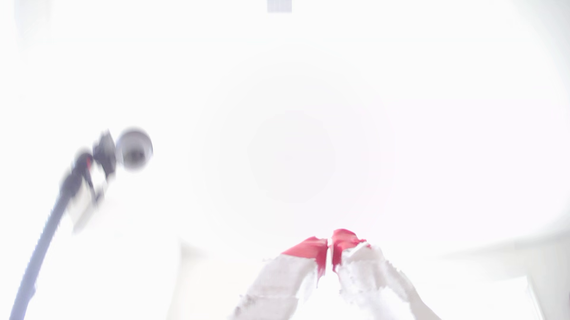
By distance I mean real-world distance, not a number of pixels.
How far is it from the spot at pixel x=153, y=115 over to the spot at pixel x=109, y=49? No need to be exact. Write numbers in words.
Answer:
seven inches
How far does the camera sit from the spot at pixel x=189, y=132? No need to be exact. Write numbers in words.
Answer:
twenty-eight inches
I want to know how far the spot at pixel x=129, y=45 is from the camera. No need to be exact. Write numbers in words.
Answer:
twenty-four inches
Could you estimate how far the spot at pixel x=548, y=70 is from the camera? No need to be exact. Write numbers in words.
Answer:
twenty-three inches
